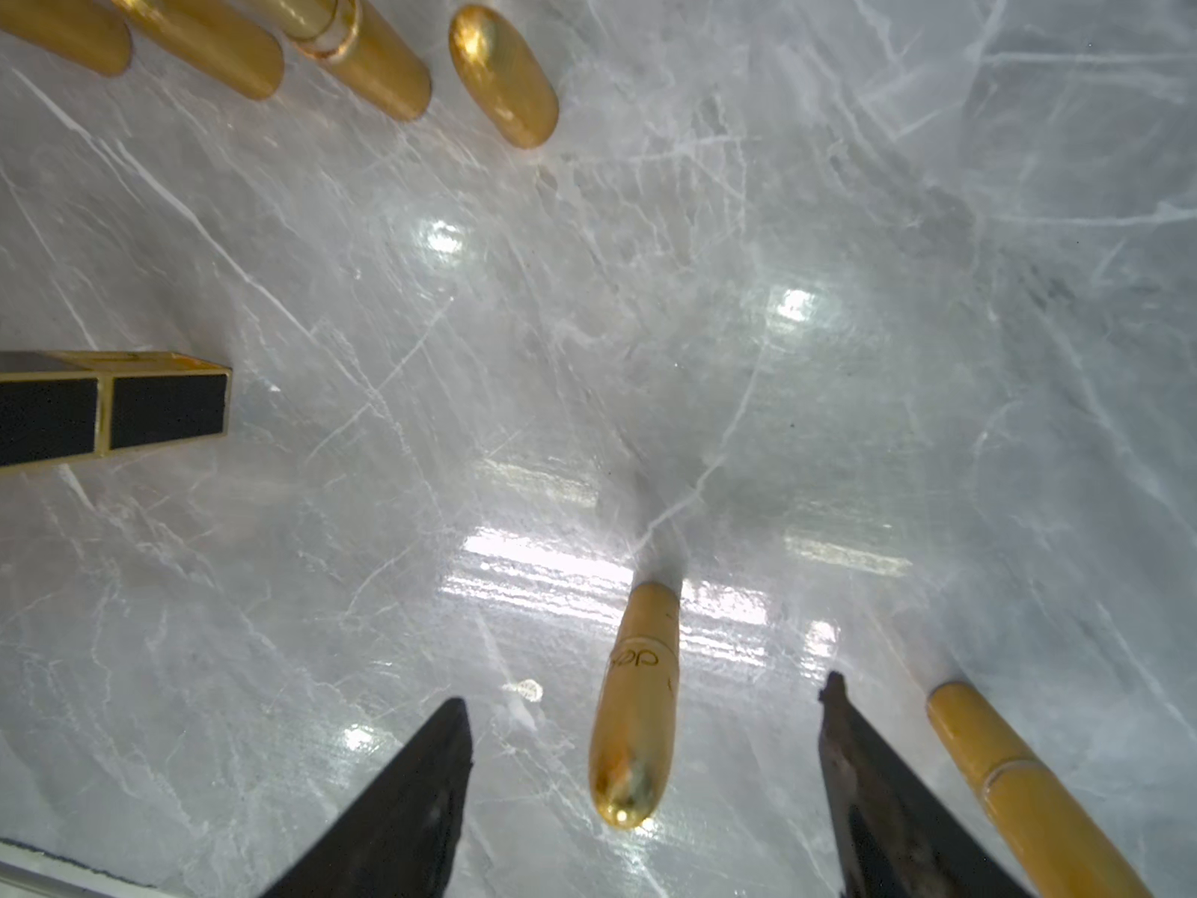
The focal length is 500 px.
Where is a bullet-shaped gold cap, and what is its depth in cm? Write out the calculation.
Location: (494, 60)
Endpoints: (470, 95), (534, 57)
Apparent span = sqrt((534 - 470)**2 + (95 - 57)**2) = 74 px
True span ~ 1.9 cm
Distance from the camera = focal length * true span / apparent span = 500 * 1.9 / 74 = 12.8 cm
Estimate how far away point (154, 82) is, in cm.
16.0
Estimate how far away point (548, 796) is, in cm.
18.1
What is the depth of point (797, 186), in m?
0.146
